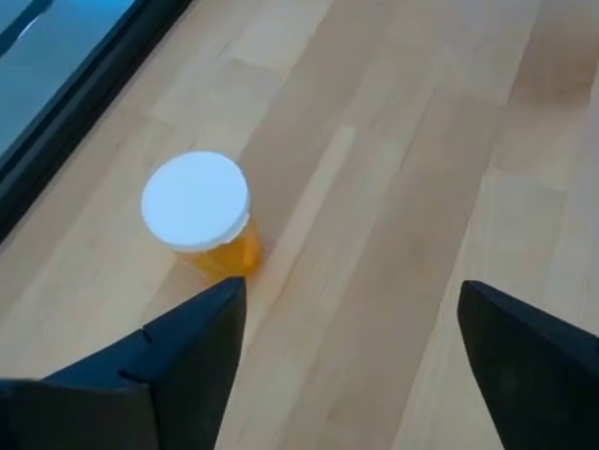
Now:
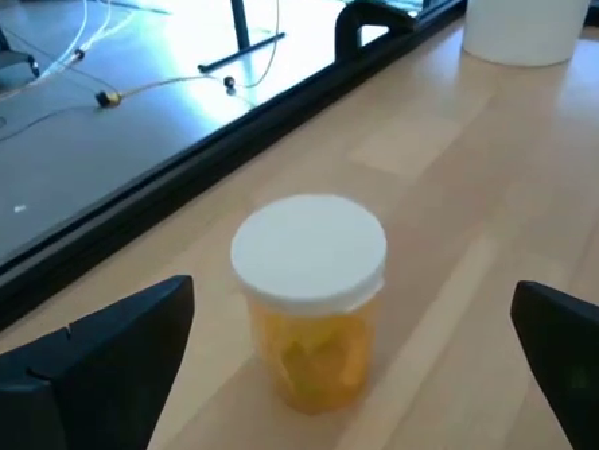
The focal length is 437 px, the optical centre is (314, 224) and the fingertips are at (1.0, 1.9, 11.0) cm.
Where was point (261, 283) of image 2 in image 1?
[170, 238]
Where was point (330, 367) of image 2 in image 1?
[231, 262]
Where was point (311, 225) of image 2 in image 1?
[195, 183]
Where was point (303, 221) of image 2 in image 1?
[189, 181]
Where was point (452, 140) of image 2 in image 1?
[320, 21]
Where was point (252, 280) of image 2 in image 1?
[165, 239]
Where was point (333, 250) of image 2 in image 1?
[212, 202]
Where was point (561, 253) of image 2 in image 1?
[399, 132]
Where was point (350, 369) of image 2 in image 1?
[244, 260]
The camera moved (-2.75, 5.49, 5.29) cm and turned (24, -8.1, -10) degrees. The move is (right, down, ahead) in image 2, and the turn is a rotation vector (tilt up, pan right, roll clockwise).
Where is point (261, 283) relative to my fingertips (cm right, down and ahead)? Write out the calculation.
In image 1: (170, 238)
Lens distortion: small
With the camera's turn undone = (170, 238) rotated by (-24, 8.1, 10) degrees = (209, 408)
Shift in y = 408 - 283 = 125 px
Pixels from centre = 408 - 224 = 184 px
Depth = (focal length * move down - pixels from centre * move ahead) / shift = (437 * 5.49 - 184 * 5.29) / 125 = (2399.13 - 973.36) / 125 = 1425.77 / 125 = 11.4 cm
Right of the camera = (x - centre x) * depth / focal length = (261 - 314) * 11.4 / 437 = -1.4 cm
Down from the camera = (y - centre y) * depth / focal length = (283 - 224) * 11.4 / 437 = 1.5 cm
Offset = (right, down, depth) - fingertips = (-1.4, 1.5, 11.4) - (1.0, 1.9, 11.0) = (-2.4, -0.4, 0.4) cm
Between the fingers? maybe
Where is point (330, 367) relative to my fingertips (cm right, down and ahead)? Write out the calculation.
In image 1: (231, 262)
Lens distortion: small
With the camera's turn undone = (231, 262) rotated by (-24, 8.1, 10) degrees = (265, 450)
Shift in y = 450 - 367 = 83 px
Pixels from centre = 450 - 224 = 226 px
Depth = (focal length * move down - pixels from centre * move ahead) / shift = (437 * 5.49 - 226 * 5.29) / 83 = (2399.13 - 1195.54) / 83 = 1203.59 / 83 = 14.5 cm
Right of the camera = (x - centre x) * depth / focal length = (330 - 314) * 14.5 / 437 = 0.5 cm
Down from the camera = (y - centre y) * depth / focal length = (367 - 224) * 14.5 / 437 = 4.7 cm
Offset = (right, down, depth) - fingertips = (0.5, 4.7, 14.5) - (1.0, 1.9, 11.0) = (-0.5, 2.8, 3.5) cm
Between the fingers? no
